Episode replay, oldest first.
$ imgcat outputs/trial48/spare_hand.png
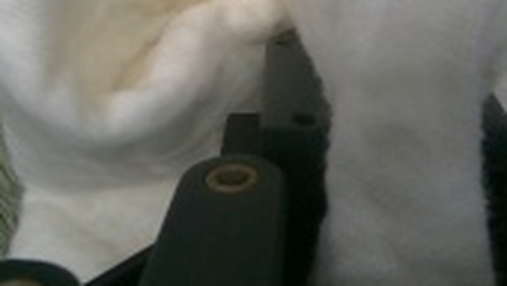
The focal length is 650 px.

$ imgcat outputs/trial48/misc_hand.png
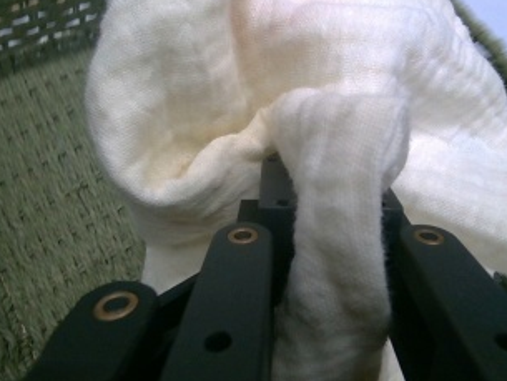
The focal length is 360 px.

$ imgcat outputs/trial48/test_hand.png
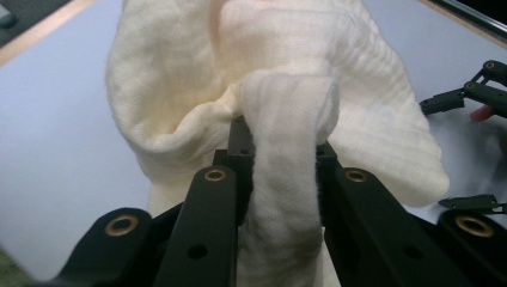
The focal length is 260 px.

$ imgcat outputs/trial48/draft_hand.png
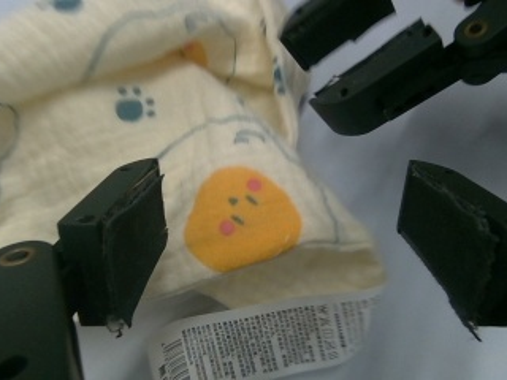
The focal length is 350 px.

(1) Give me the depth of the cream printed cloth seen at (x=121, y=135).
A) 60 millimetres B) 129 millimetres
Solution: B
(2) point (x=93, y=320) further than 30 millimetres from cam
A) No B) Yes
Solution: B
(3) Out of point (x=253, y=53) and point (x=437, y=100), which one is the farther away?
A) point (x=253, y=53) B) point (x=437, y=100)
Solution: B
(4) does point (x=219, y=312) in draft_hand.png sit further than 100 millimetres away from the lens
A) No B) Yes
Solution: B
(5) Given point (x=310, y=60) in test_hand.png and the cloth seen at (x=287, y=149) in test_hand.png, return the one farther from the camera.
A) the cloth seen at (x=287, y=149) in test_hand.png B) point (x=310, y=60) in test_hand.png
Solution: B
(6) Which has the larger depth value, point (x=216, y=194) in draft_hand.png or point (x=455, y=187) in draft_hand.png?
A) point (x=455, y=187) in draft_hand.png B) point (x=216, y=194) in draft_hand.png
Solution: B
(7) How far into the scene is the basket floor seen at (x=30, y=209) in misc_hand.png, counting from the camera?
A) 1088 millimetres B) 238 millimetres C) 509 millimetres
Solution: B
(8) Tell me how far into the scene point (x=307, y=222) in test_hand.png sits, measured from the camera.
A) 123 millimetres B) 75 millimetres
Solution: B
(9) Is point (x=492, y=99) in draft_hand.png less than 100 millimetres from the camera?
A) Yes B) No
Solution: B
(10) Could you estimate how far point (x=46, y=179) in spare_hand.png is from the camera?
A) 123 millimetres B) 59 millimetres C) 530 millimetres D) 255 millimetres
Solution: A
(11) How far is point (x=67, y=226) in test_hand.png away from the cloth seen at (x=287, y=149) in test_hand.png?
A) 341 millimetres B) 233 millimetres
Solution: B
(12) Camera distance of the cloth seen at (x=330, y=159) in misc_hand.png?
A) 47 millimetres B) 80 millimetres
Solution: B
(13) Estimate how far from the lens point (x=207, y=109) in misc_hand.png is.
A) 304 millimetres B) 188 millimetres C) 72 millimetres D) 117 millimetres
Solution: D
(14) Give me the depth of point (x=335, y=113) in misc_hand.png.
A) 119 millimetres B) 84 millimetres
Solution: B
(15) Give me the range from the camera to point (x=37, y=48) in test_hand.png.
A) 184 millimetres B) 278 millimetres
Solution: B
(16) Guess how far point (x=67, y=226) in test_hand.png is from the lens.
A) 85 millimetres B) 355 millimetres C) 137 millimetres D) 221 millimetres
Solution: D
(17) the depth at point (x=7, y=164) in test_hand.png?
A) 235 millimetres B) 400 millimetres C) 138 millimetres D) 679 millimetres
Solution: A
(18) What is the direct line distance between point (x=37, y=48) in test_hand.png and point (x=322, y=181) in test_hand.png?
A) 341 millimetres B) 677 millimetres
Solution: A
